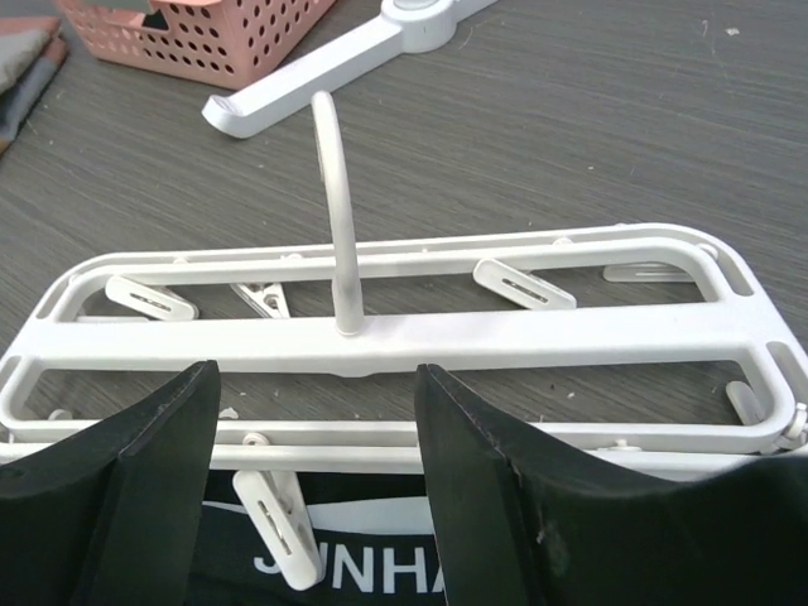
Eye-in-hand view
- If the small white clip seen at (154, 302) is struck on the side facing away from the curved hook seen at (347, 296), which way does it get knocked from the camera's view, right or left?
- Right.
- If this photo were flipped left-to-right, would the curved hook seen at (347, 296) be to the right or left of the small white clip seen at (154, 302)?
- Left.
